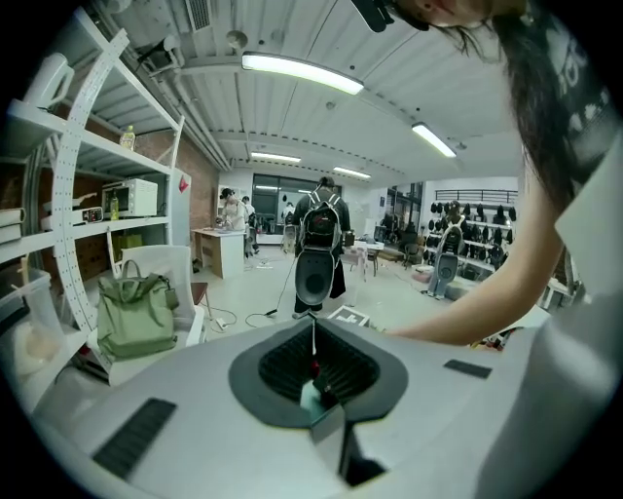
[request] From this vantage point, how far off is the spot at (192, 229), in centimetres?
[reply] Its depth is about 249 centimetres.
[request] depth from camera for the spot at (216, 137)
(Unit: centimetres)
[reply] 232 centimetres or so.
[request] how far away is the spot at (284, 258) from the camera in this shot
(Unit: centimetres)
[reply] Close to 359 centimetres.
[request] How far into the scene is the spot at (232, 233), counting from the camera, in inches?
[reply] It's roughly 87 inches from the lens.
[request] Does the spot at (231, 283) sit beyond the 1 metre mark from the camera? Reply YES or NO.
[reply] YES.
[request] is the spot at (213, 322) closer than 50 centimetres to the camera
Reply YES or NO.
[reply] NO.
